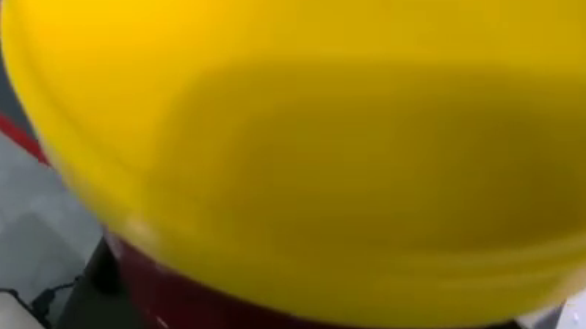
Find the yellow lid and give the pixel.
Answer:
(344, 96)

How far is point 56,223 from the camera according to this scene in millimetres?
1089

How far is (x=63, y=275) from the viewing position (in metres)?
1.06

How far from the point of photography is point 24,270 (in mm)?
1043

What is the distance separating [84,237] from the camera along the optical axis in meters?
1.09
